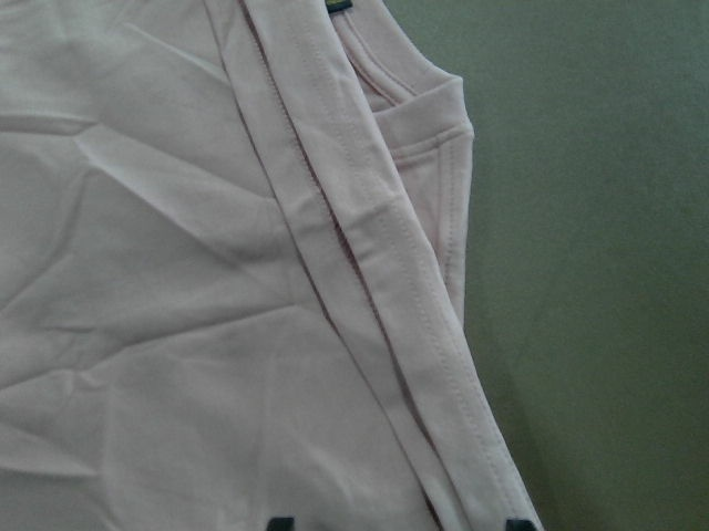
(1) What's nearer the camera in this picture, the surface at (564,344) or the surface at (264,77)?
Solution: the surface at (564,344)
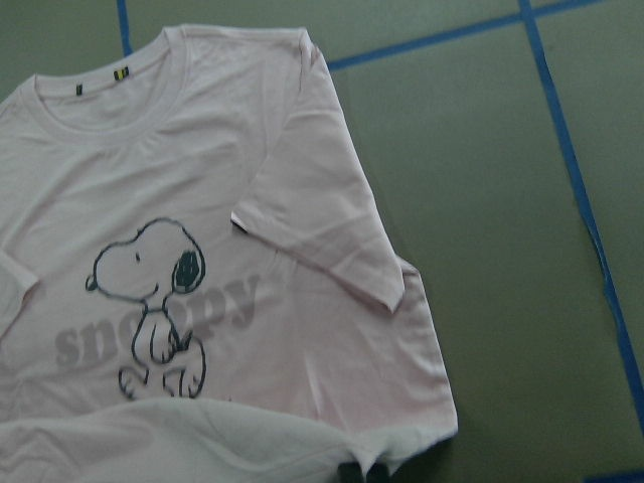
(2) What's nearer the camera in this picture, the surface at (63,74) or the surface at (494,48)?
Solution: the surface at (494,48)
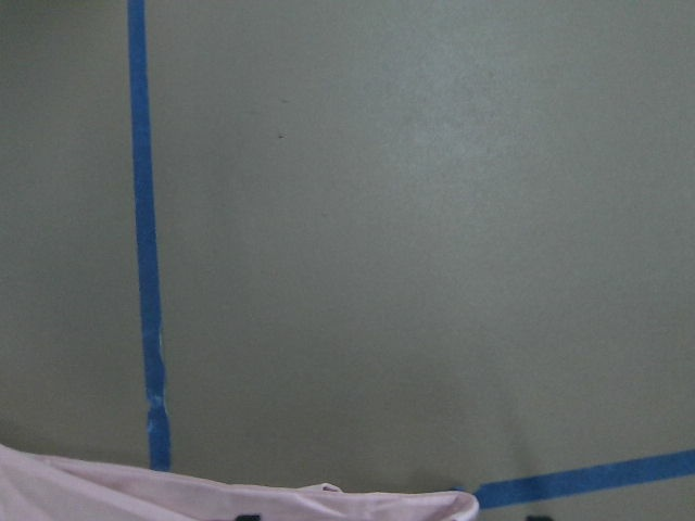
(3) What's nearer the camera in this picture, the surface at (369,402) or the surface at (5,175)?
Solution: the surface at (369,402)
